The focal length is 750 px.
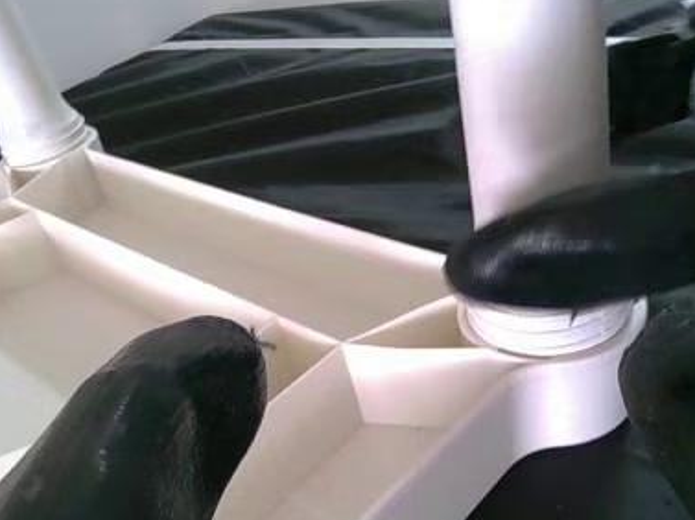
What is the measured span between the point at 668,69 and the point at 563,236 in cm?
7.5

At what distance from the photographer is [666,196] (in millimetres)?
156

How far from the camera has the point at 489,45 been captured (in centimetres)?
18.4

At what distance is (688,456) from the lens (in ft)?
0.271

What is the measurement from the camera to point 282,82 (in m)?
0.610

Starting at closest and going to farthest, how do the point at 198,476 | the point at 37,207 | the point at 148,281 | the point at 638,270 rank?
the point at 198,476 < the point at 638,270 < the point at 148,281 < the point at 37,207

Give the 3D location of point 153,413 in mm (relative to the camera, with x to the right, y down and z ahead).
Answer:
(-18, 15, 71)

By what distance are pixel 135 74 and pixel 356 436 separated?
564 mm

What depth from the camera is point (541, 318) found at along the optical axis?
206 millimetres

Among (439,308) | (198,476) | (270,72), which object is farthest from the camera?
(270,72)

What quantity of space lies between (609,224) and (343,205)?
0.848ft

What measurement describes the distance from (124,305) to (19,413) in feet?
0.218

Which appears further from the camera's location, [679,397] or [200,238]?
[200,238]

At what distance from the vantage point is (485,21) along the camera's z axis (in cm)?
18.1

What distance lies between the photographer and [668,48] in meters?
0.202

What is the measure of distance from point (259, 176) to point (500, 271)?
1.049 feet

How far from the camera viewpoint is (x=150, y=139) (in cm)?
57.5

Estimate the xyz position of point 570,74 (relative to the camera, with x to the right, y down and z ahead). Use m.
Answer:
(0.054, -0.045, 0.182)

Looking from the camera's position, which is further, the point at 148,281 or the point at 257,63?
the point at 257,63

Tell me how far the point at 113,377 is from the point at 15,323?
0.977 ft

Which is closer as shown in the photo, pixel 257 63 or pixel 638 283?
pixel 638 283

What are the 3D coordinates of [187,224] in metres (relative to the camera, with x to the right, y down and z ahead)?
(-0.081, -0.017, 0.386)

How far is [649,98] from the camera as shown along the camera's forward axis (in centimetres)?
21.1
